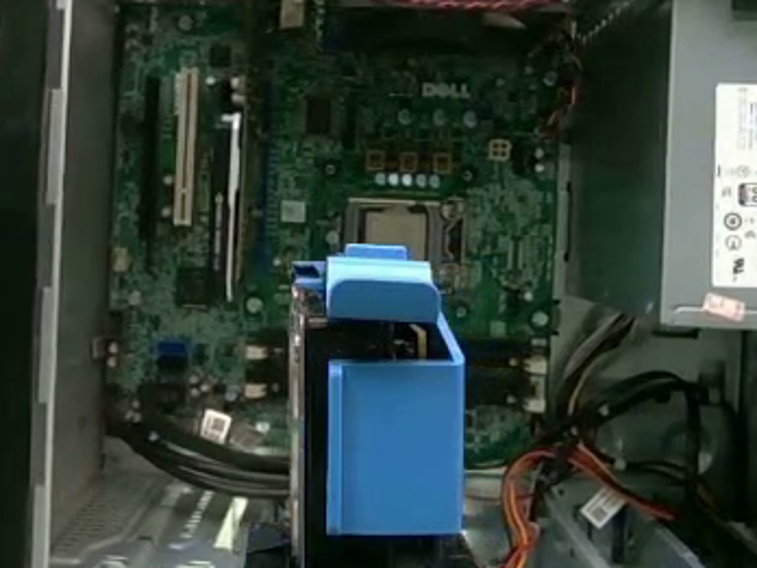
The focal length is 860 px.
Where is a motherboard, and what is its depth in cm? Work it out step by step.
Location: (301, 127)
Edges: (114, 217), (556, 235)
Span in pixels = √((556 - 114)² + (235 - 217)²) = 442 px
Physical span ≈ 24.3 cm
Depth = focal length × physical span / span in pixels = 860 × 24.3 / 442 = 47.3 cm
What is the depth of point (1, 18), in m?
0.325
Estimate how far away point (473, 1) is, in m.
0.326
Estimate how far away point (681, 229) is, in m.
0.328
